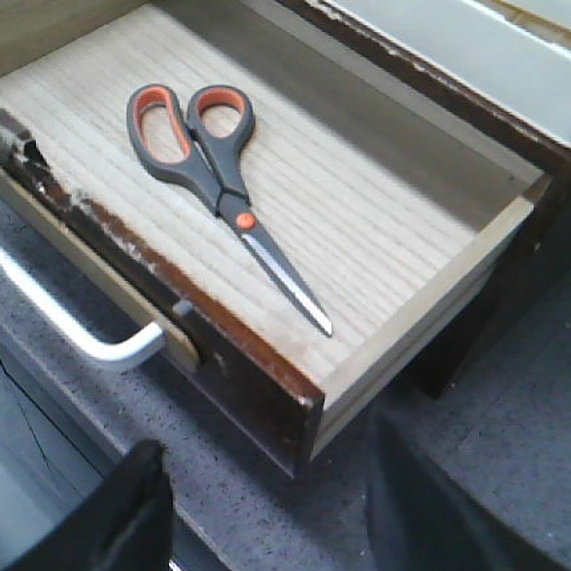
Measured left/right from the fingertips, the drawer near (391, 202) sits 6.9 centimetres right.
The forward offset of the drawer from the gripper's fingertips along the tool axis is 26.6 centimetres.
